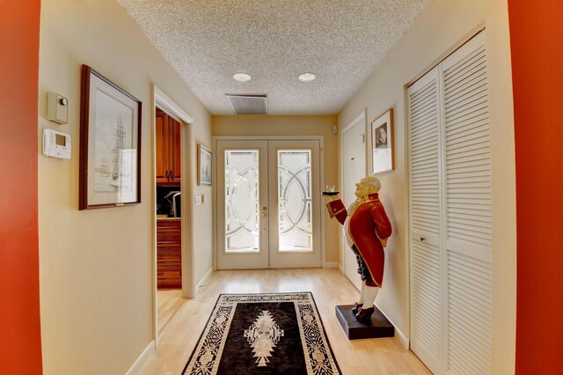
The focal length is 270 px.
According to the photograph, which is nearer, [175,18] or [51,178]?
[51,178]

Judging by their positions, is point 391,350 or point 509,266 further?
point 391,350

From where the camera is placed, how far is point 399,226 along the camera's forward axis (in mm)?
2211

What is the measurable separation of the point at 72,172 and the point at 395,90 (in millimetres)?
2367

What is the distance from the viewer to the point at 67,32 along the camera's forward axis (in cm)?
125

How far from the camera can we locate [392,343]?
2186 mm

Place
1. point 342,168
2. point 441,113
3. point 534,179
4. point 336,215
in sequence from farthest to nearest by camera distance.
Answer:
point 342,168, point 336,215, point 441,113, point 534,179

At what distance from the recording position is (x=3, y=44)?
31.5 inches

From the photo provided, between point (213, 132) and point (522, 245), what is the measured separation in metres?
4.01

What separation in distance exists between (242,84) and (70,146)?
84.8 inches

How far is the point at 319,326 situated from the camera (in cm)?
246

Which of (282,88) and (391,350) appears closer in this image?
(391,350)

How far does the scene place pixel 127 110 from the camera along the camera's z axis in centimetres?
173

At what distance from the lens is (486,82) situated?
1.31 metres

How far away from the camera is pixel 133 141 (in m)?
1.80

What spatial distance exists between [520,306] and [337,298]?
2220 mm

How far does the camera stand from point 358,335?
2.25 m

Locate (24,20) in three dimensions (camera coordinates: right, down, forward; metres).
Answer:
(-0.85, -0.55, 0.88)

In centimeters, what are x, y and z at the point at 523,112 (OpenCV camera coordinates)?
(92, -28, 101)

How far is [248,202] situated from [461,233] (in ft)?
10.5

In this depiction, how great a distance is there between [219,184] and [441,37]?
3.41 metres

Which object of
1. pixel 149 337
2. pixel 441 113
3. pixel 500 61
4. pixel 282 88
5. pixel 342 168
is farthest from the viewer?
pixel 342 168

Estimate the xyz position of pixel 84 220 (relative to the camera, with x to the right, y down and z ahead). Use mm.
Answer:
(-1006, 168, 1361)
